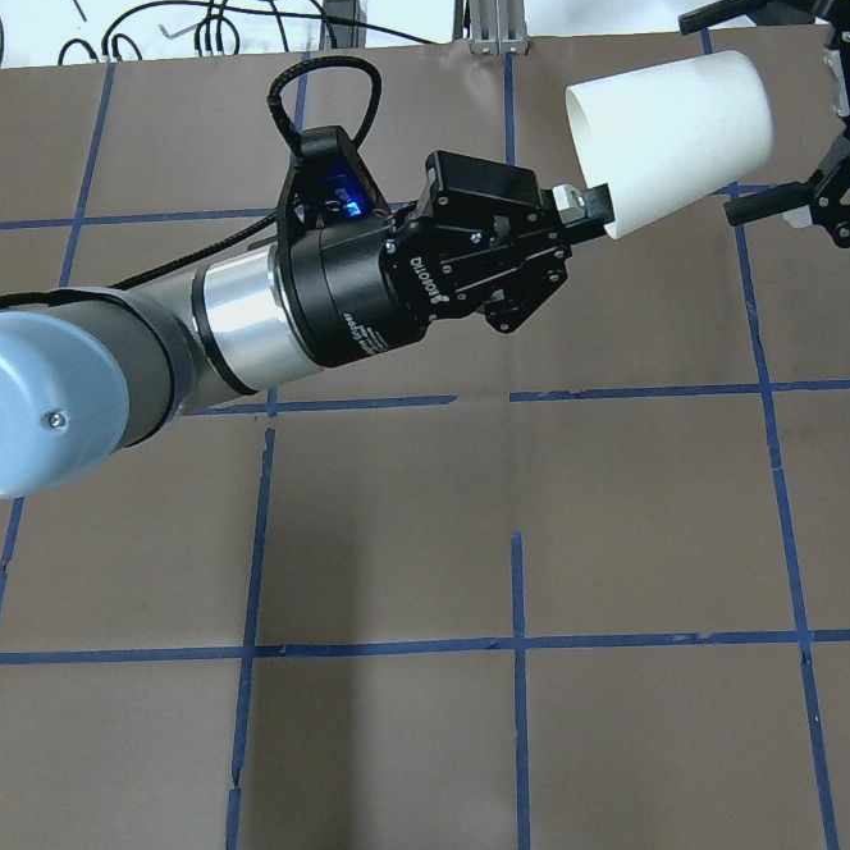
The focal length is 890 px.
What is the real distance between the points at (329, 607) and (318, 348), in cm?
39.1
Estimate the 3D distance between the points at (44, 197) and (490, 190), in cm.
79.4
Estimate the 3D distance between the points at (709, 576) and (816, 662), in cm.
11.2
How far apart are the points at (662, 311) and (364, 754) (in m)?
0.51
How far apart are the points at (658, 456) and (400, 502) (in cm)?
24.9
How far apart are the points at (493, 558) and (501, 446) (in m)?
0.11
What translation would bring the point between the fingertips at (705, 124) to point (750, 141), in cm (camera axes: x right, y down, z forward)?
1.7, 1.2, -1.5
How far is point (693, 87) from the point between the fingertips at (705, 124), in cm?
2.7
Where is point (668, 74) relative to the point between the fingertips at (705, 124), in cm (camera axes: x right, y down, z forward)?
-2.2, -1.7, -2.0
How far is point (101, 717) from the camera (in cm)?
77.5
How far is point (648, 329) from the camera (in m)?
0.91
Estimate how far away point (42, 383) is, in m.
0.36
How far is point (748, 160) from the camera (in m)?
0.42
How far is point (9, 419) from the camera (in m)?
0.36
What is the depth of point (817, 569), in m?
0.80
